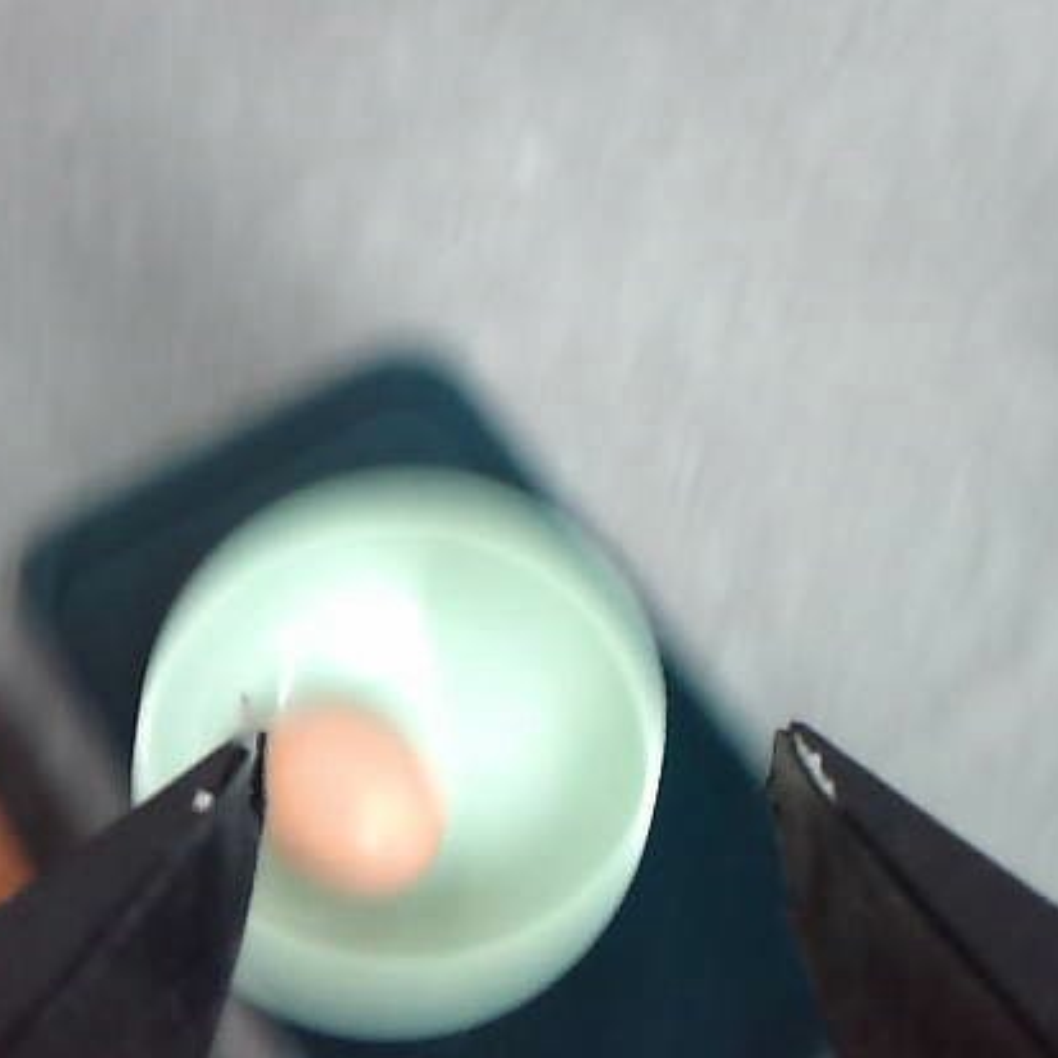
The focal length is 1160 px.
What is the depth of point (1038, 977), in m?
0.080
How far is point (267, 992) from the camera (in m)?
0.327
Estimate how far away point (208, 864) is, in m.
0.105
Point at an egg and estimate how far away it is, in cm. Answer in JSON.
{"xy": [354, 808], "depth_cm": 34.2}
